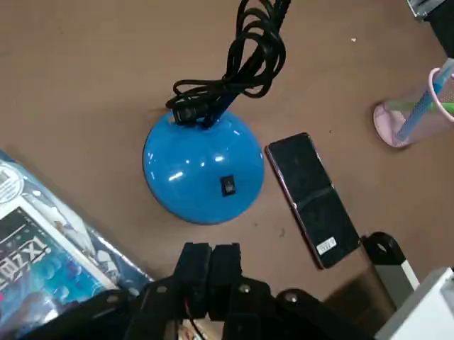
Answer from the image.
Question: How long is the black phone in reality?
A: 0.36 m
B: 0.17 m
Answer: B

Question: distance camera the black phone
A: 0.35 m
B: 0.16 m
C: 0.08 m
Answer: A

